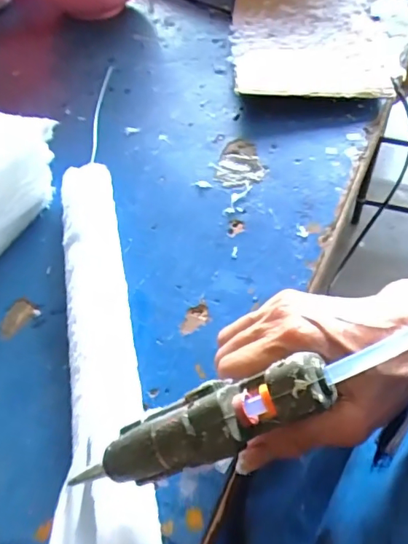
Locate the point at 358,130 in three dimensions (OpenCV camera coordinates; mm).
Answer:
(139, -127, 426)

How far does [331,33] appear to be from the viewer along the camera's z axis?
505mm

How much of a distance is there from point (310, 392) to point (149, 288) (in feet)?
0.600

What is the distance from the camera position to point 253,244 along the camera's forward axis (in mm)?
356

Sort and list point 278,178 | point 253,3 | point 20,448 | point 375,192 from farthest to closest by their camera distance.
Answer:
point 375,192 > point 253,3 > point 278,178 > point 20,448

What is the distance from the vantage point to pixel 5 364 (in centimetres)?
31.5

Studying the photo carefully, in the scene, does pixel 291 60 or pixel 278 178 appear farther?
pixel 291 60

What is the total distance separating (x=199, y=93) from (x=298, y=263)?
229 millimetres

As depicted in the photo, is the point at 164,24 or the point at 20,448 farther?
the point at 164,24

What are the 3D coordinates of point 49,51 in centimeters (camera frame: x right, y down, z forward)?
(-17.4, -24.9, 54.8)

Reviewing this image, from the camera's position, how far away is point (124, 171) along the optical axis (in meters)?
0.412

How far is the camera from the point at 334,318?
23.9cm

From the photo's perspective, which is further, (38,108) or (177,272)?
(38,108)

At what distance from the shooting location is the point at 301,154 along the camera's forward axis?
0.411m

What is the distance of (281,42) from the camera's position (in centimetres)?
50.0

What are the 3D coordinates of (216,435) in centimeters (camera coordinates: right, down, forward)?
(0.5, 6.6, 19.5)

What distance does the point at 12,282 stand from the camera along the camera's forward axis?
0.351m

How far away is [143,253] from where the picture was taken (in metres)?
0.361

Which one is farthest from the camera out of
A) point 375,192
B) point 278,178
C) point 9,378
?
point 375,192

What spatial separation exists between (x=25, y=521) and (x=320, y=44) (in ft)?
1.590

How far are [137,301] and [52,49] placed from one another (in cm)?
36.9

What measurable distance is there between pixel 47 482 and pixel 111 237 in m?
0.162

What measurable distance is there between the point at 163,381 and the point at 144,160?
0.689ft
